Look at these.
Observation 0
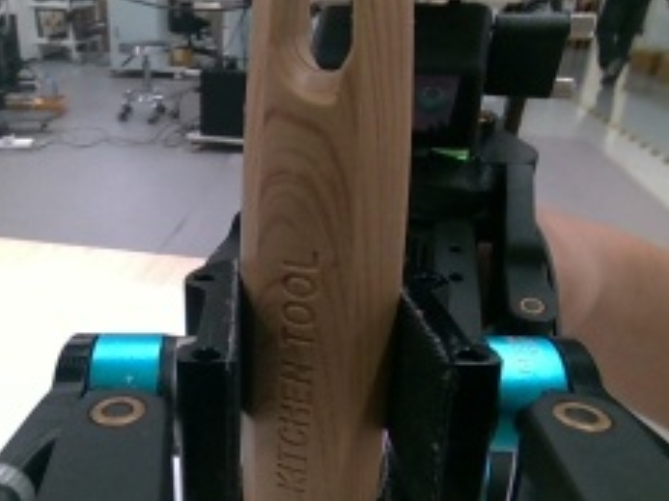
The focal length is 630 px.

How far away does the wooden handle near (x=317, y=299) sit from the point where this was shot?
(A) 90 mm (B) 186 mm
(A)
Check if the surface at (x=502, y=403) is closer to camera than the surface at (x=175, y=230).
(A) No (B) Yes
(B)
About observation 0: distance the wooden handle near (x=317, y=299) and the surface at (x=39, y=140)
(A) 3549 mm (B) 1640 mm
(A)
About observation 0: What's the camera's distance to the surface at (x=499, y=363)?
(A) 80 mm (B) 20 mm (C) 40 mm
(A)
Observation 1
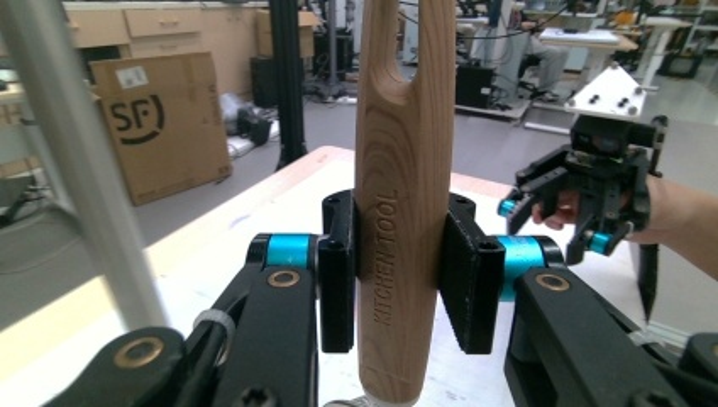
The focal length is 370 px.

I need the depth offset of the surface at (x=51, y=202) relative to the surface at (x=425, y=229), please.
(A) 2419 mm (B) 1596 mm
(B)
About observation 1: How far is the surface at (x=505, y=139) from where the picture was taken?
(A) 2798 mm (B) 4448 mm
(A)
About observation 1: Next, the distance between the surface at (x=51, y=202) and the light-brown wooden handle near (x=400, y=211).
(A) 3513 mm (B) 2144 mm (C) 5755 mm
(B)
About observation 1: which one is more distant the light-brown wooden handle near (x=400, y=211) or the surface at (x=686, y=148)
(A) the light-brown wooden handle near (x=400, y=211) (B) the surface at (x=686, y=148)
(B)
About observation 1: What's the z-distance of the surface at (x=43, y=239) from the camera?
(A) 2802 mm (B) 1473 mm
(B)
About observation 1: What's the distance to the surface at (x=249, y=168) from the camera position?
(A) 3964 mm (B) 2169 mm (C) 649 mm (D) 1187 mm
(B)
